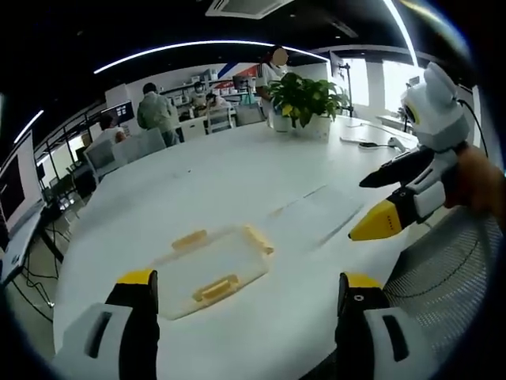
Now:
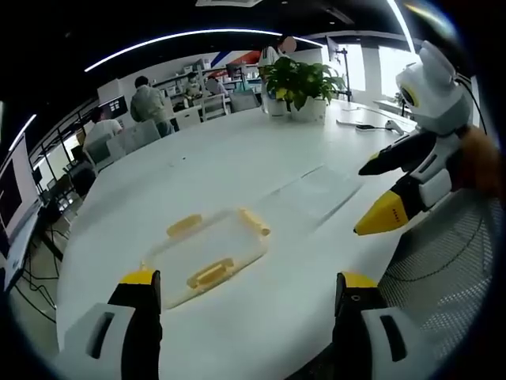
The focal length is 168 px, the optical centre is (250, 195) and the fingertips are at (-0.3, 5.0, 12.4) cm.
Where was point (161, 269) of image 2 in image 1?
[161, 274]
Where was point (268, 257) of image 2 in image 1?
[271, 275]
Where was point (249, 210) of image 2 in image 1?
[253, 227]
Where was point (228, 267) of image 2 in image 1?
[233, 284]
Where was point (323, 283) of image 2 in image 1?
[324, 296]
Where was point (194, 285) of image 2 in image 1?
[199, 299]
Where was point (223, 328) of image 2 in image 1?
[226, 340]
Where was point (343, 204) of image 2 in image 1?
[344, 224]
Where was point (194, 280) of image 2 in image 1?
[200, 294]
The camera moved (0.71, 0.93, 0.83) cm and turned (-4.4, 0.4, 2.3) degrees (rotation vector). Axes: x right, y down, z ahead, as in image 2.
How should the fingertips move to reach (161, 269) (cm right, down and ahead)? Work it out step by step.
In image 1: (161, 274)
Lens distortion: too large to triangulate
Depth by eye: about 20.5 cm
Right of the camera: about -13.2 cm
Down from the camera: about 10.9 cm
From the fingertips = (right, down, depth) - fingertips = (-13.2, 10.9, 20.5) - (-0.3, 5.0, 12.4) = (-12.9, 5.9, 8.1) cm
Between the fingers? no
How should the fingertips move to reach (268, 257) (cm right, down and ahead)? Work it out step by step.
In image 1: (271, 275)
Lens distortion: small
Corrected for the turn = (271, 275) rotated by (4.4, -0.4, -2.3) degrees = (272, 259)
Disparity in x = 272 - 268 = 4 px, too small to triangulate
Depth by eye: about 20.7 cm
Right of the camera: about 2.3 cm
Down from the camera: about 8.1 cm
From the fingertips = (right, down, depth) - fingertips = (2.3, 8.1, 20.7) - (-0.3, 5.0, 12.4) = (2.6, 3.1, 8.3) cm
Between the fingers? no
